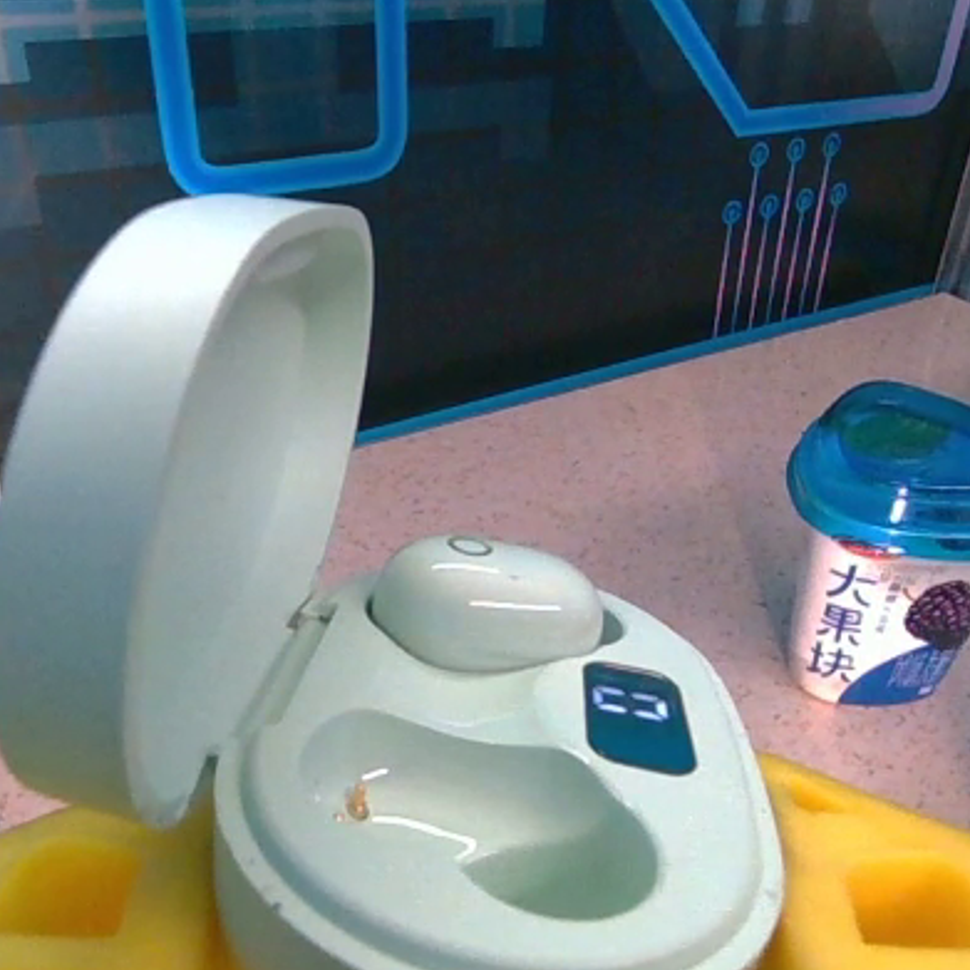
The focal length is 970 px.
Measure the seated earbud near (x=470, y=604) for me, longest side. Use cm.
2.1 centimeters.
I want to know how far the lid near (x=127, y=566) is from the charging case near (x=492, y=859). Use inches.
1.4 inches.
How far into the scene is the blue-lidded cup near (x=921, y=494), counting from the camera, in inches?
13.5 inches.
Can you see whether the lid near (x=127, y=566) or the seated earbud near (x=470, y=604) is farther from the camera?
The seated earbud.
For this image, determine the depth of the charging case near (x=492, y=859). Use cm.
6.7 centimeters.
